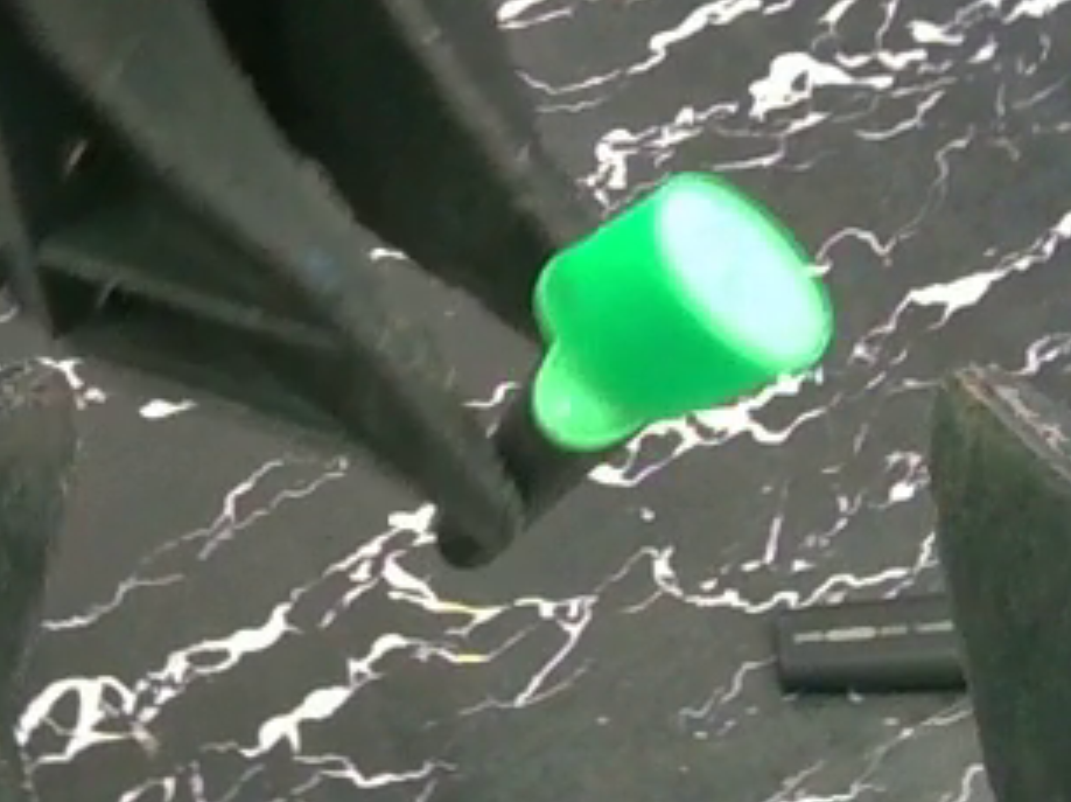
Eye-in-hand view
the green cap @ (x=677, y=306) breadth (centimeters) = 2.4
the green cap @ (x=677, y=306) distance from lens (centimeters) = 16.9
